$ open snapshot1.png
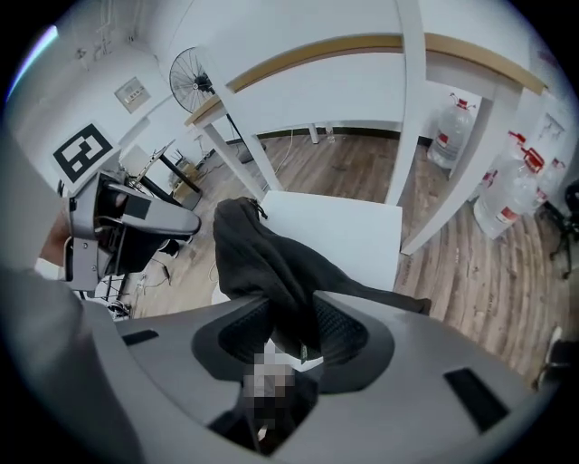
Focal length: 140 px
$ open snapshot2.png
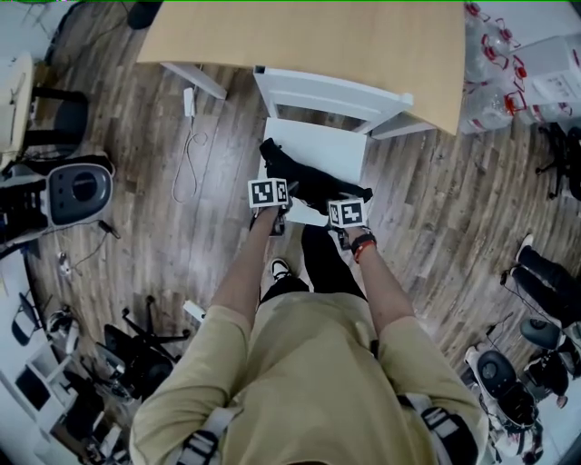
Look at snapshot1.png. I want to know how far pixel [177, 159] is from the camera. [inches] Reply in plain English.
The distance between the camera and pixel [177, 159] comes out to 80.2 in.
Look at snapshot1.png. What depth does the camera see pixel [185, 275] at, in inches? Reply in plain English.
The distance between the camera and pixel [185, 275] comes out to 43.0 in.
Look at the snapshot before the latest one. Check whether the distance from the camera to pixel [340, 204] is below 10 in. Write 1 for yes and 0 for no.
0
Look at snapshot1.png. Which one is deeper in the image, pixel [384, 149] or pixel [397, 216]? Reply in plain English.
Between pixel [397, 216] and pixel [384, 149], the one lying at greater depth is pixel [384, 149].
